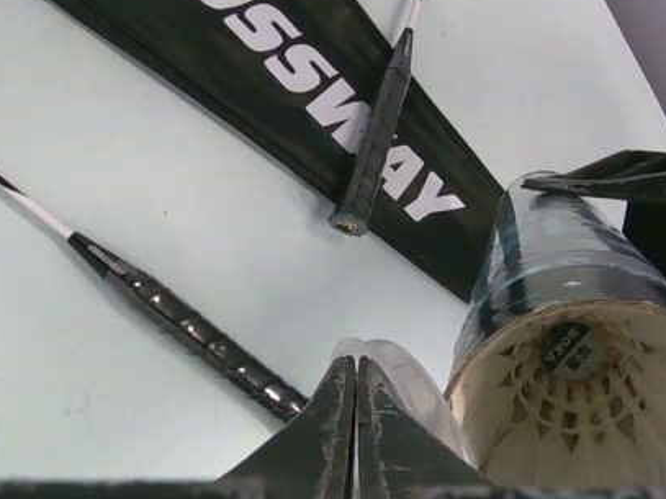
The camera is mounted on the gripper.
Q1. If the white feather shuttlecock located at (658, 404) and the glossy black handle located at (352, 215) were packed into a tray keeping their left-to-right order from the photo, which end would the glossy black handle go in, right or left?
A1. left

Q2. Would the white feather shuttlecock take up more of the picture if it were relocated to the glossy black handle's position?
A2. no

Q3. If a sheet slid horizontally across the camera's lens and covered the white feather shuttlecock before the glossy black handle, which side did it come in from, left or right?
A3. right

